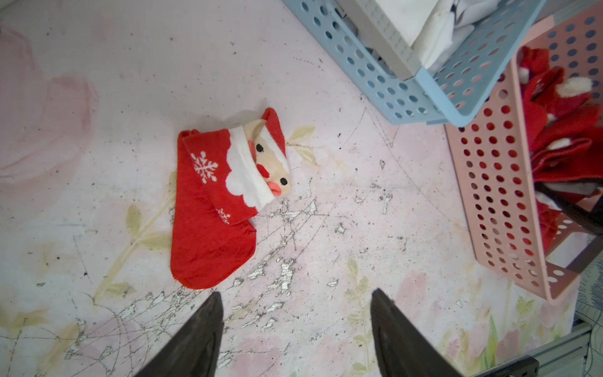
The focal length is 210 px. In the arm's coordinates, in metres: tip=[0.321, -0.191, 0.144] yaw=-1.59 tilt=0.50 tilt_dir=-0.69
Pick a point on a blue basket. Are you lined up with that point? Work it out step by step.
Blue basket: pixel (417, 98)
Going straight down, the gripper lands at: (256, 225)
Error right in the picture ~ 0.129 m
Error up in the picture ~ 0.109 m
Picture right, in the arm's axes = (cos(yaw), sin(yaw)) = (cos(-1.59), sin(-1.59)) = (-0.019, -1.000)
Picture up, in the arm's axes = (-sin(yaw), cos(yaw)) = (1.000, -0.019)
Move = error right * picture right + error up * picture up = 0.129 * (-0.019, -1.000) + 0.109 * (1.000, -0.019) = (0.107, -0.131) m
Target = tip + move = (0.321, -0.191) + (0.107, -0.131) = (0.428, -0.322) m
Distance to move = sqrt(0.107**2 + (-0.131)**2) = 0.169 m
Lined up (within 0.02 m)? 0.169 >= 0.02, so no
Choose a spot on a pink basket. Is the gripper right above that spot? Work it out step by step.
Pink basket: pixel (488, 145)
Going straight down, the gripper lands at: (256, 225)
Error right in the picture ~ 0.251 m
Error up in the picture ~ 0.076 m
Picture right, in the arm's axes = (cos(yaw), sin(yaw)) = (cos(-1.59), sin(-1.59)) = (-0.019, -1.000)
Picture up, in the arm's axes = (-sin(yaw), cos(yaw)) = (1.000, -0.019)
Move = error right * picture right + error up * picture up = 0.251 * (-0.019, -1.000) + 0.076 * (1.000, -0.019) = (0.071, -0.252) m
Target = tip + move = (0.321, -0.191) + (0.071, -0.252) = (0.392, -0.443) m
Distance to move = sqrt(0.071**2 + (-0.252)**2) = 0.262 m
Lined up (within 0.02 m)? 0.262 >= 0.02, so no
